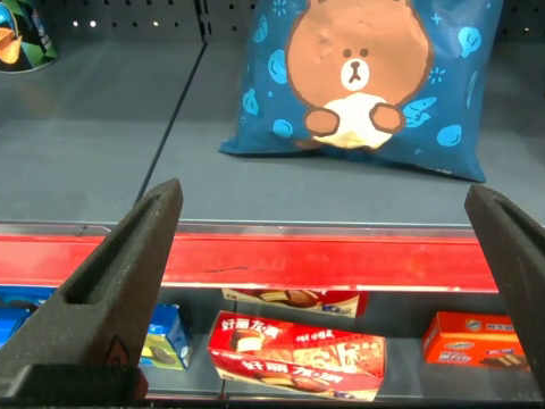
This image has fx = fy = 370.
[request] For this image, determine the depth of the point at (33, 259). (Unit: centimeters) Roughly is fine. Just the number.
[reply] 29
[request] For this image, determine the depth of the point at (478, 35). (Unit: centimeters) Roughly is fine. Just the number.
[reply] 22
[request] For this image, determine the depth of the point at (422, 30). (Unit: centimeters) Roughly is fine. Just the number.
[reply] 21
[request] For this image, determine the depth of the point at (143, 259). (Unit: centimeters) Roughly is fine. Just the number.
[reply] 9
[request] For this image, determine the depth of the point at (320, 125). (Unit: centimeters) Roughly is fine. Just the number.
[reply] 26
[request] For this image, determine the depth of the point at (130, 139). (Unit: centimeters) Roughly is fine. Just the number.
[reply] 35
